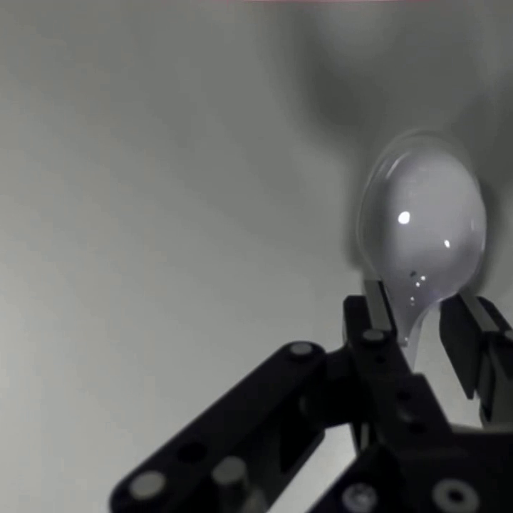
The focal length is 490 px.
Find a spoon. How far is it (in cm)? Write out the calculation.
Position in the image: (422, 223)
Edge pixels: (370, 266), (485, 219)
Apparent size = √((485 − 370)² + (266 − 219)²) = 124 px
Physical size ≈ 4.1 cm
Depth = focal length × physical size ÷ apparent size = 490 × 4.1 ÷ 124 = 16.2 cm
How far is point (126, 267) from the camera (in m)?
0.188
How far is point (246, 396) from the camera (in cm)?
10.3
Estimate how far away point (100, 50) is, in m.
0.158
